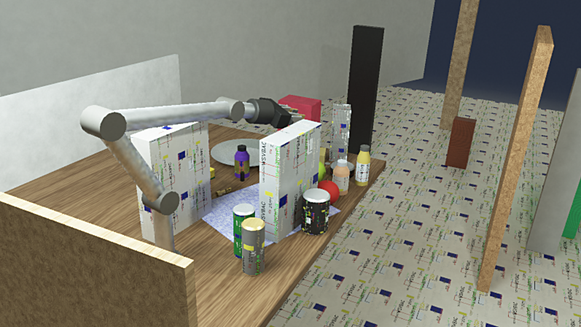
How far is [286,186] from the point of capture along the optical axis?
3.860 ft

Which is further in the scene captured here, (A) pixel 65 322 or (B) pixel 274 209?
(B) pixel 274 209

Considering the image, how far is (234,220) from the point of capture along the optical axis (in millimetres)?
1109

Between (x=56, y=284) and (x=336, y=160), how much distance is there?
3.598ft

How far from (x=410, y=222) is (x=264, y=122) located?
1759mm

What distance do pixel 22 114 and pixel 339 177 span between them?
3.235 feet

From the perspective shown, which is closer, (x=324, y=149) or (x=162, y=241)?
(x=162, y=241)

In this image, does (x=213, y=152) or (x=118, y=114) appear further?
(x=213, y=152)

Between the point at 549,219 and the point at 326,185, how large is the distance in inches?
65.84

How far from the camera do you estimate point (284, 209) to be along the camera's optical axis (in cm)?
120.1

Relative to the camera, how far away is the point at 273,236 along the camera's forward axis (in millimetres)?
1212

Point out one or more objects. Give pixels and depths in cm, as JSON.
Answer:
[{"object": "bottle", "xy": [242, 161], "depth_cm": 153.6}, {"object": "box", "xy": [340, 131], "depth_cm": 166.4}]

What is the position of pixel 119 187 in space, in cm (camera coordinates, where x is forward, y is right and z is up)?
(147.5, -54.0, -7.5)

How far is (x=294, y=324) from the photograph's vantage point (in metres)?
1.99

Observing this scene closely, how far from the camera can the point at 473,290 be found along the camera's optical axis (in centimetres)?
222.9

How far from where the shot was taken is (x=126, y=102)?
5.888 feet

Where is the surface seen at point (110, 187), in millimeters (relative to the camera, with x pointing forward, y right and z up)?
(1469, -567, -77)

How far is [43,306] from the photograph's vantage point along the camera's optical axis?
851 mm
